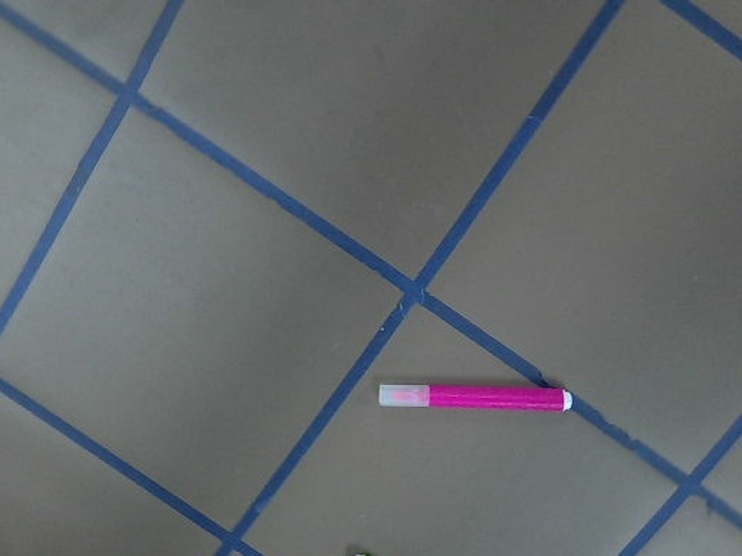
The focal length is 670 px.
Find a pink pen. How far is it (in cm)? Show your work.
Pixel: (475, 398)
Edge pixels: (380, 394), (571, 400)
Span in pixels = √((571 - 380)² + (400 - 394)²) = 191 px
Actual span ≈ 13.2 cm
Depth = focal length · actual span / span in pixels = 670 · 13.2 / 191 = 46.3 cm
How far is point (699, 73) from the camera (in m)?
0.42
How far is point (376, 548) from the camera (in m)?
0.51
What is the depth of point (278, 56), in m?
0.44
